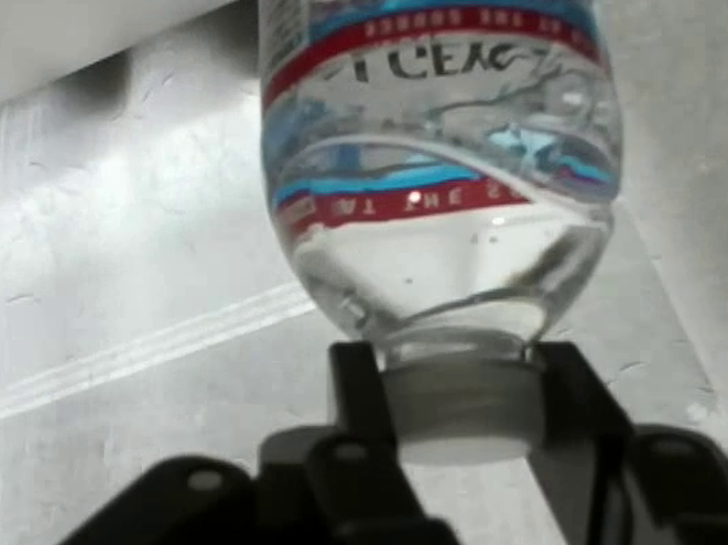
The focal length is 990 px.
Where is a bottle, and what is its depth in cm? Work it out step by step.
Position in the image: (437, 91)
Opposite edges: (263, 132), (619, 124)
Apparent span = √((619 - 263)² + (132 - 124)²) = 356 px
True span ≈ 5.8 cm
Depth = focal length × true span / apparent span = 990 × 5.8 / 356 = 16.1 cm
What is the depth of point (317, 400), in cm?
33.0
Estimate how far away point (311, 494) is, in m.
0.120
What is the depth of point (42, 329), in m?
0.381
